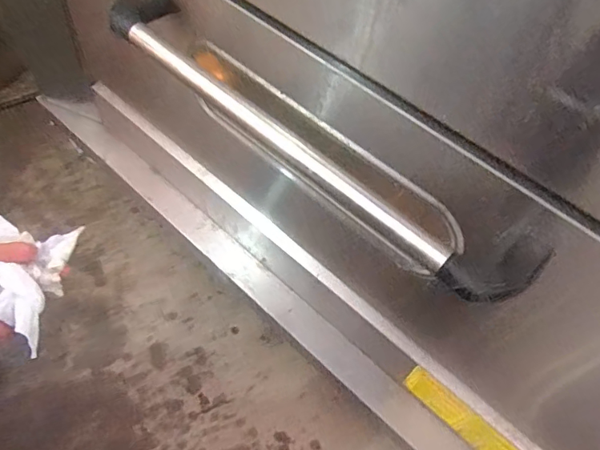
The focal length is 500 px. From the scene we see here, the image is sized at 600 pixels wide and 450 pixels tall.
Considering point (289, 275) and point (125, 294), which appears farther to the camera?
point (125, 294)

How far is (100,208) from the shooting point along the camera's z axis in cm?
108.4

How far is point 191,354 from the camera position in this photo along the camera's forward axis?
0.912 m

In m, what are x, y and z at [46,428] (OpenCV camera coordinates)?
(-0.422, 0.339, 0.820)

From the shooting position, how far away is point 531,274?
0.366 metres

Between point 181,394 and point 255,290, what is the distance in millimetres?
254

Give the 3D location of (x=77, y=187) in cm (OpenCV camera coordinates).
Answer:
(-50.6, -8.4, 112.0)

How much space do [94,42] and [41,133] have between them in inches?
10.50

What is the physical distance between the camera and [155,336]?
92.6 centimetres

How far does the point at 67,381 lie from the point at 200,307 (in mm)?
263

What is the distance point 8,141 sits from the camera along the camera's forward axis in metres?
1.172

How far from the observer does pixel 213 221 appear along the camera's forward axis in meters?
0.837

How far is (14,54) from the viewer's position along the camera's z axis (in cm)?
117.7

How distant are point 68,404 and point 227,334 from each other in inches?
11.55

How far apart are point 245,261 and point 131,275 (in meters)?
0.321

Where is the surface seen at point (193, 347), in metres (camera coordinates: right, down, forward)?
(-0.198, 0.228, 0.919)

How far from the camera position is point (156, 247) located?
1.038 metres

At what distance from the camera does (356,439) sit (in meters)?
0.845

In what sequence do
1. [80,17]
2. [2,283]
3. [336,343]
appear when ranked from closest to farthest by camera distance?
[2,283]
[336,343]
[80,17]

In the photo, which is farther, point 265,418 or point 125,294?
point 125,294

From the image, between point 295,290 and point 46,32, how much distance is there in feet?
2.851

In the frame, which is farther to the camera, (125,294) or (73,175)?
(73,175)

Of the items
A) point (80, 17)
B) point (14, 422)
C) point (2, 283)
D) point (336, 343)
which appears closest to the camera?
point (2, 283)
